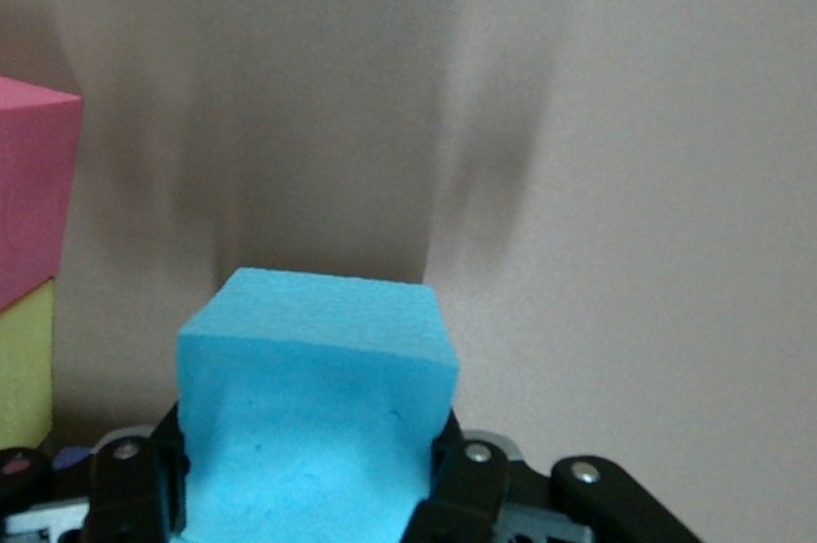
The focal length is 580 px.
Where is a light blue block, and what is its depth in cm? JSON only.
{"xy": [318, 379], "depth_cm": 11.7}
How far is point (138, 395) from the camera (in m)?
0.199
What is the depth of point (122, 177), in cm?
18.0
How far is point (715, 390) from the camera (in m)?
0.192
